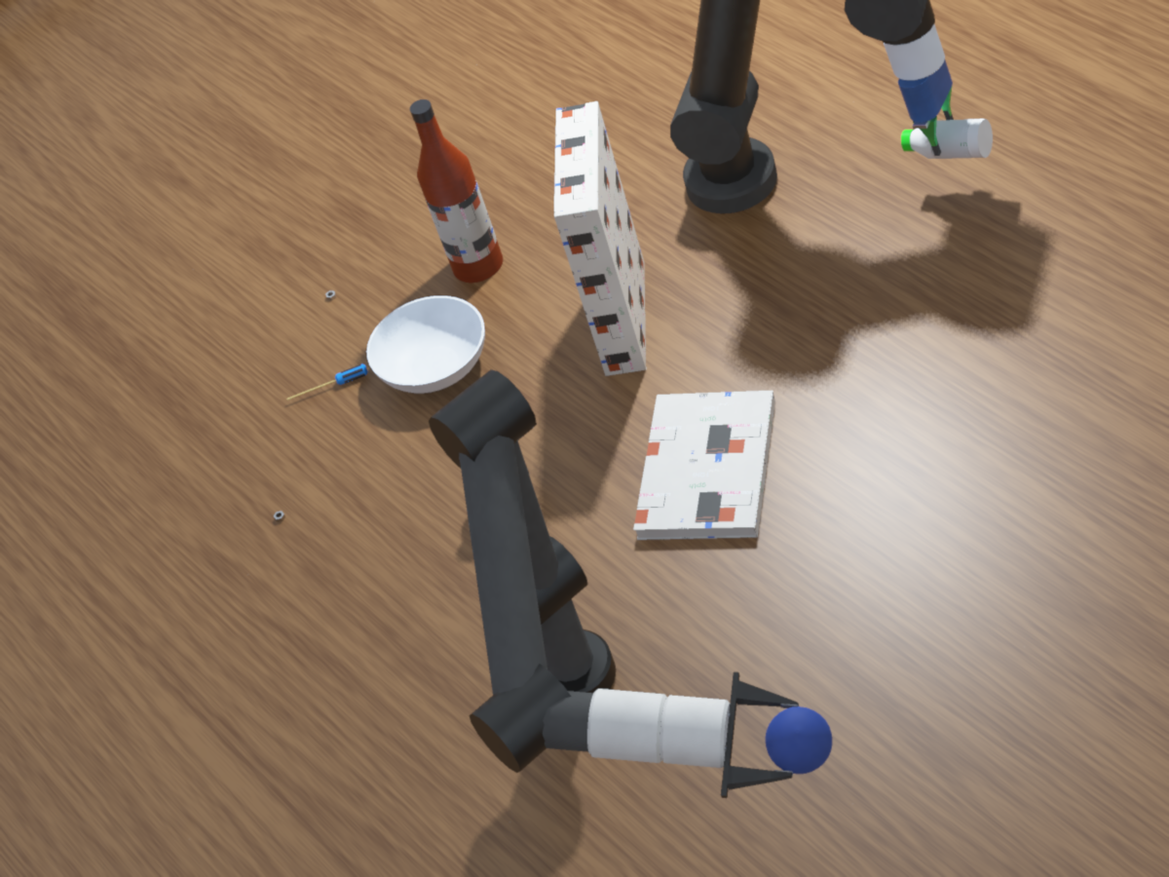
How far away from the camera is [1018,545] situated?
272.3 cm

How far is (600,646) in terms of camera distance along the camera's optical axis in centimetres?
272.1

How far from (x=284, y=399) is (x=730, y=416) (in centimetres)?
65.6

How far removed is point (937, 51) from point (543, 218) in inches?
25.67

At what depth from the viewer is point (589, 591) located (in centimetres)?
282.6

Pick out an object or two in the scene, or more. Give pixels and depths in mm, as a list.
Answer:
- box [600, 238]: 2874 mm
- ball [799, 740]: 2214 mm

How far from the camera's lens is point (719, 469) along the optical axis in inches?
113.46

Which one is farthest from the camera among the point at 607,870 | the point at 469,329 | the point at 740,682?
the point at 469,329

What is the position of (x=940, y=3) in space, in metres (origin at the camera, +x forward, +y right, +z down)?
(3.421, 0.538, -0.658)

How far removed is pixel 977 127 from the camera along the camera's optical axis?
302.9cm

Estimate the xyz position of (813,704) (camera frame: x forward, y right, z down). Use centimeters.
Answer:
(263.9, 26.8, 31.0)

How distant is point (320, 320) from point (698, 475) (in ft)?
2.257

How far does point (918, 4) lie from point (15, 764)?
1.489 meters

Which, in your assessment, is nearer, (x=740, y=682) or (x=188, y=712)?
(x=740, y=682)

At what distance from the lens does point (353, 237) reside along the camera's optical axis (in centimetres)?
337.3

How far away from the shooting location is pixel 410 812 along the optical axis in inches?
105.02

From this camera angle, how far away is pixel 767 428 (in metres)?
2.910

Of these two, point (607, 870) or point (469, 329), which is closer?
point (607, 870)
